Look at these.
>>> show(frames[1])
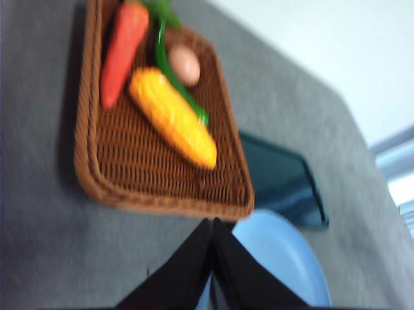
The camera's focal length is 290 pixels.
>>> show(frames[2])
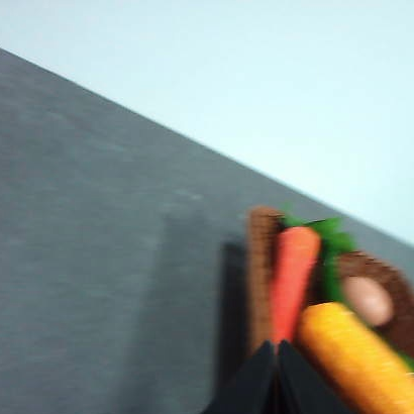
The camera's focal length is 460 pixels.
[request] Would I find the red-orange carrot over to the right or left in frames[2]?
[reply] Right.
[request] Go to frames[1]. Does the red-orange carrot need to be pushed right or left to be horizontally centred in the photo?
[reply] Right.
